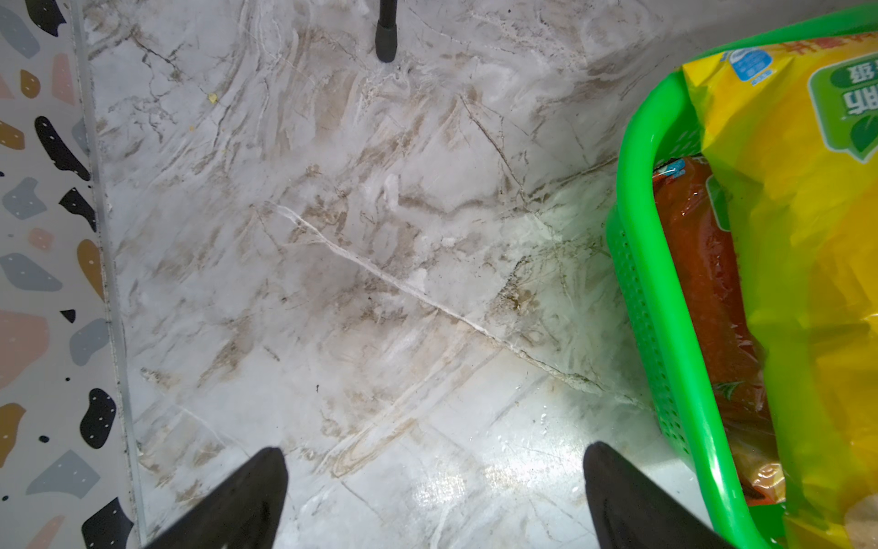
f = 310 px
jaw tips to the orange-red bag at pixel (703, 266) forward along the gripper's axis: 10.9 cm
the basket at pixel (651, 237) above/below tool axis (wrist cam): Up: 4.1 cm
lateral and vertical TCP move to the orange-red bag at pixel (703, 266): Right: 16.4 cm / up: 1.3 cm
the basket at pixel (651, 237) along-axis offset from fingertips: 7.9 cm
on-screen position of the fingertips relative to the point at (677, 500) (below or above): Above
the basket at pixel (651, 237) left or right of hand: Right
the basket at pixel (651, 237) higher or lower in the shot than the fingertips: Higher
